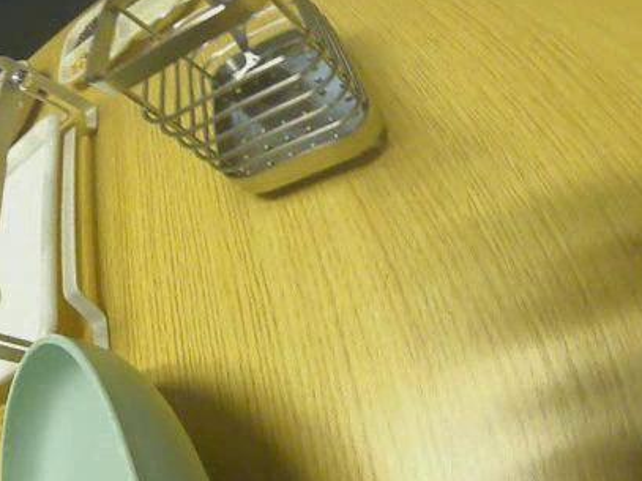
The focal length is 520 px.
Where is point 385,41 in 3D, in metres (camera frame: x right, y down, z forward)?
(0.039, -0.123, 0.257)

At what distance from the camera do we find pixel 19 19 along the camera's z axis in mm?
592

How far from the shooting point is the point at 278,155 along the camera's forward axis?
0.676 ft

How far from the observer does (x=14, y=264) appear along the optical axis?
30.8 cm

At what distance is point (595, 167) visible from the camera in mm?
164

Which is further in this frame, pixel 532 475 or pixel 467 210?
pixel 467 210

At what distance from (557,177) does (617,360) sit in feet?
0.24

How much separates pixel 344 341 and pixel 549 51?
17.5 centimetres

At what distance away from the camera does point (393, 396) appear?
15.5 cm

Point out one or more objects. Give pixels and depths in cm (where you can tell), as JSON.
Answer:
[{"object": "wire basket", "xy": [248, 81]}, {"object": "table", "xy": [532, 251], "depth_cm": 16.0}]

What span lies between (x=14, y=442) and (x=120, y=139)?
245 mm

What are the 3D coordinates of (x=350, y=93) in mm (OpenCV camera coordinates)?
(14, -65, 193)

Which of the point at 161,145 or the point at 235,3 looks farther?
the point at 161,145

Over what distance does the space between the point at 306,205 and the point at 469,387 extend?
0.364 ft

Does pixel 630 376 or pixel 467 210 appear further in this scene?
pixel 467 210

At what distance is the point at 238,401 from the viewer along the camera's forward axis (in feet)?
0.60

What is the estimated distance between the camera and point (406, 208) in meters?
0.19

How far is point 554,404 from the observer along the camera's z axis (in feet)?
0.42
